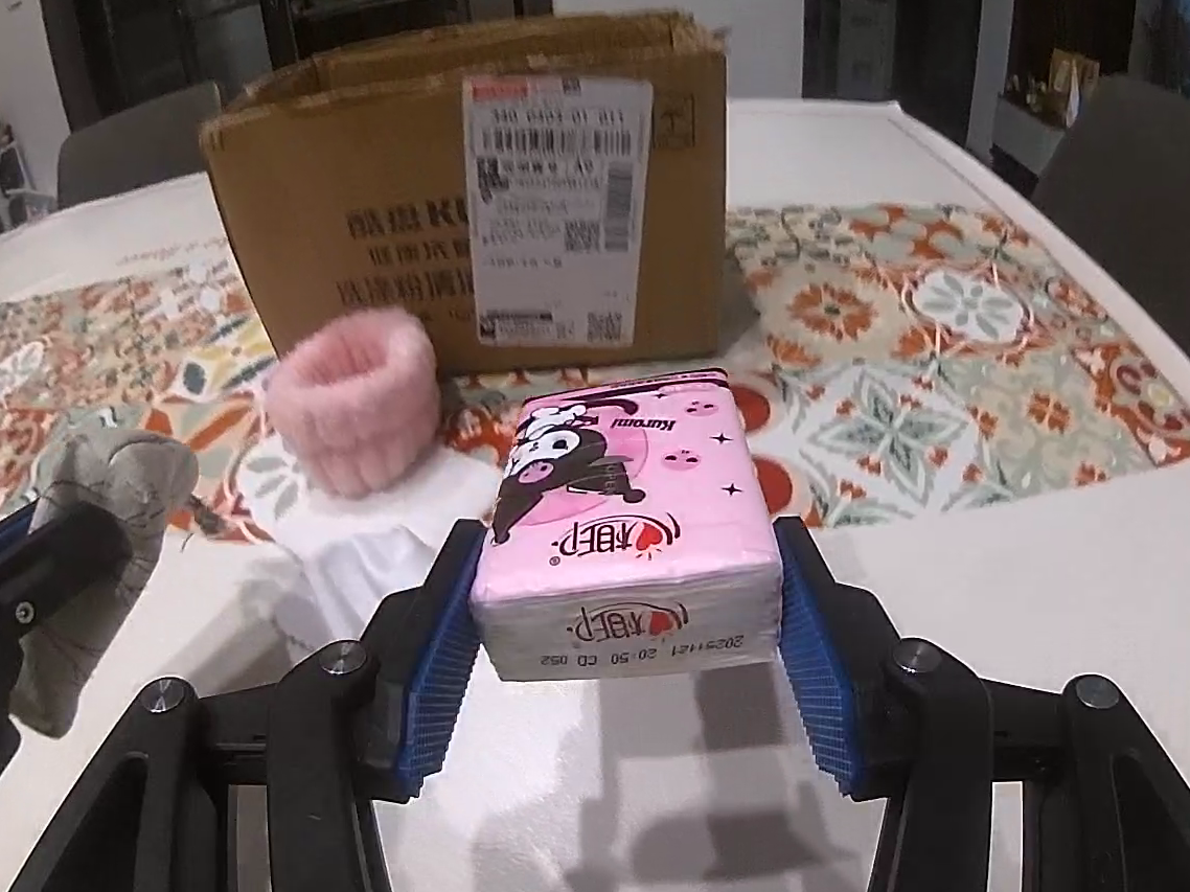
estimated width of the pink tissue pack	5 cm
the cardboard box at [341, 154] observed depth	24 cm
